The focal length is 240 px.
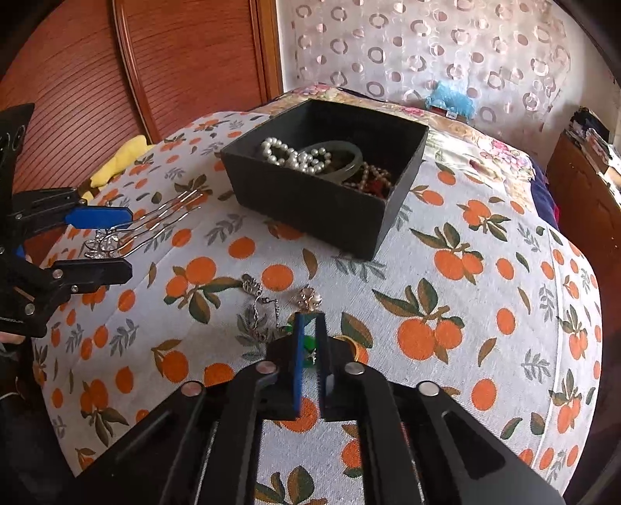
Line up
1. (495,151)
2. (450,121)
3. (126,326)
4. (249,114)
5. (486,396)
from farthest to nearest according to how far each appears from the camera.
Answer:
1. (450,121)
2. (495,151)
3. (249,114)
4. (126,326)
5. (486,396)

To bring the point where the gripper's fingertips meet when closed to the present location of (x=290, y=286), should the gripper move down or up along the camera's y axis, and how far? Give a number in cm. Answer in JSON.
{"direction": "up", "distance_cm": 2.1}

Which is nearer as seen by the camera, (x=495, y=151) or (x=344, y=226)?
(x=344, y=226)

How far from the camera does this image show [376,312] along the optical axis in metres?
0.142

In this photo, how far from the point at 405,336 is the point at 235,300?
4.36 inches

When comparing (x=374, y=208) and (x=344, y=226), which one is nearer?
(x=374, y=208)

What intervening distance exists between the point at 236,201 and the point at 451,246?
0.616ft

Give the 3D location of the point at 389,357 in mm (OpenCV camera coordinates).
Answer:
(46, 55, 126)

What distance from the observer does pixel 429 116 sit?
0.955m

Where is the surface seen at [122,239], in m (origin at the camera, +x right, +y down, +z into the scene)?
(-0.198, -0.024, 0.196)

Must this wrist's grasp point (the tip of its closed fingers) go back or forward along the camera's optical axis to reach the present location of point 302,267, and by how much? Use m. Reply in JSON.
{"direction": "forward", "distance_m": 0.035}

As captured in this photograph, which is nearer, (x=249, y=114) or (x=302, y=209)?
(x=302, y=209)

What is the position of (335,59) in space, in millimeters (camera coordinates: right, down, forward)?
(214, -1679, 1448)

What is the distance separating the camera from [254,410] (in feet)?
0.183

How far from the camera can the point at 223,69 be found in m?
0.779

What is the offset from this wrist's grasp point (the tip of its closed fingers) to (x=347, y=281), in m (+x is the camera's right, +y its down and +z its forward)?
(0.024, -0.024, 0.026)

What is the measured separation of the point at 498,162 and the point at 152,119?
1.454 meters

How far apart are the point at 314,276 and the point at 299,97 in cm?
125.1

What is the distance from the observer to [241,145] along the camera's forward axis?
16.9 cm

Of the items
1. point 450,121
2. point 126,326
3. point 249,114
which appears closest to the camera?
point 126,326

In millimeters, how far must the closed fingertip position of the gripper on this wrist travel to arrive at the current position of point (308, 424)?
55

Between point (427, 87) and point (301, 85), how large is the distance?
112.1 centimetres

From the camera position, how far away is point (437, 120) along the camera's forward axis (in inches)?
36.73

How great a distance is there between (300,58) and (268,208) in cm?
222.4

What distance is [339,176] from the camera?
0.175 meters

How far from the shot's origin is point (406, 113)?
0.980 m

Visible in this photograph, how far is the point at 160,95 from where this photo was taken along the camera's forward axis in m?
0.602
